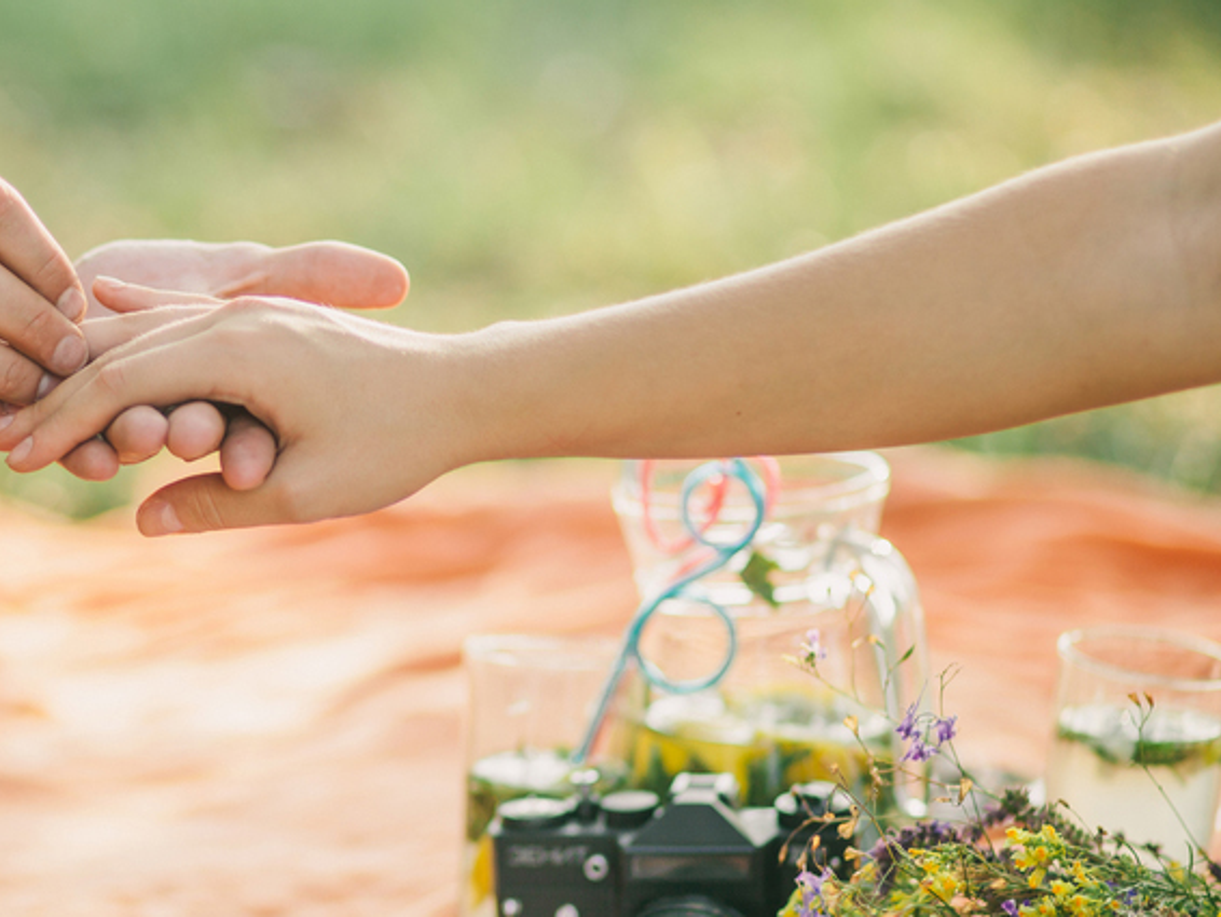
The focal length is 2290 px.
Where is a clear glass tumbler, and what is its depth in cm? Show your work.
Pixel: (1144, 732)
Endpoints: (1135, 626), (1165, 857)
Size in pixels = sqrt((1165 - 1135)^2 + (857 - 626)^2) = 233 px
True size: about 8.6 cm
Distance = focal length * true size / size in pixels = 2290 * 8.6 / 233 = 84.5 cm
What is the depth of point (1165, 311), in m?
0.796
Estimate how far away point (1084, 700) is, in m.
0.862
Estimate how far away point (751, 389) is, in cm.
82.1
